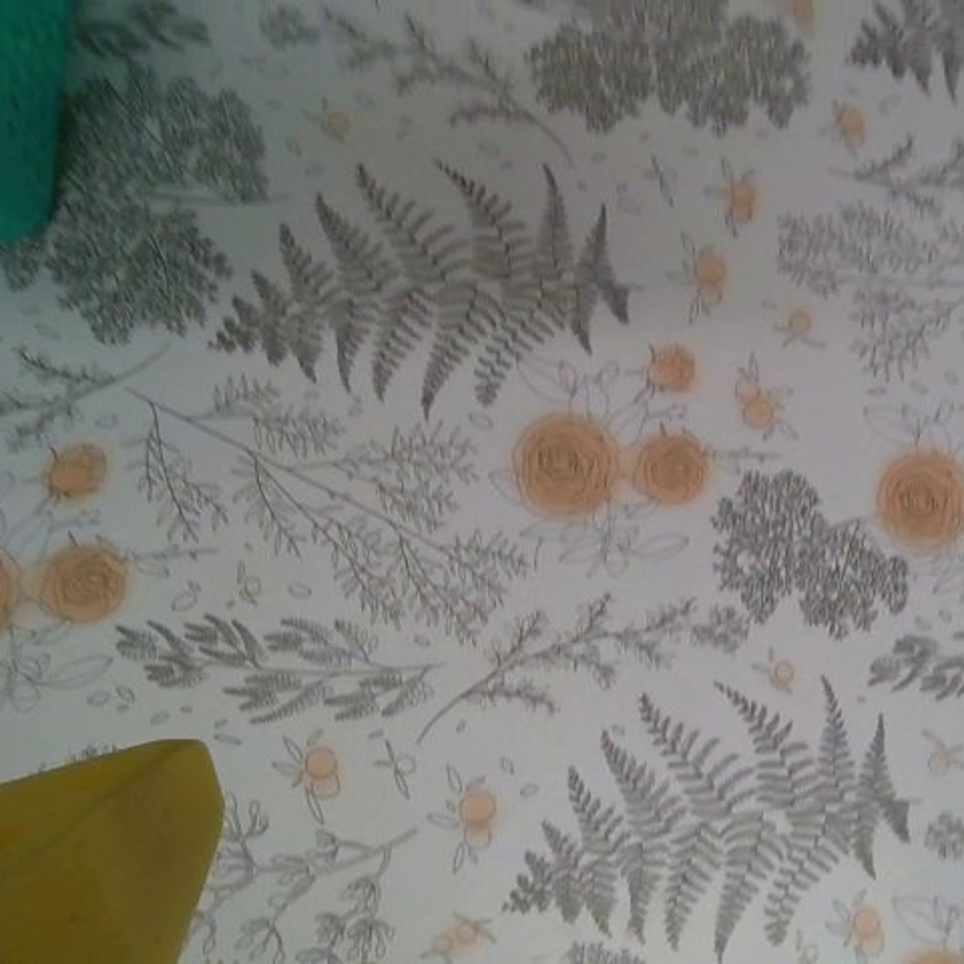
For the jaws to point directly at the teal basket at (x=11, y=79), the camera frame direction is up.
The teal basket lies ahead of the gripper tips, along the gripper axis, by 208 mm.
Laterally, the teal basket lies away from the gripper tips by 187 mm left.
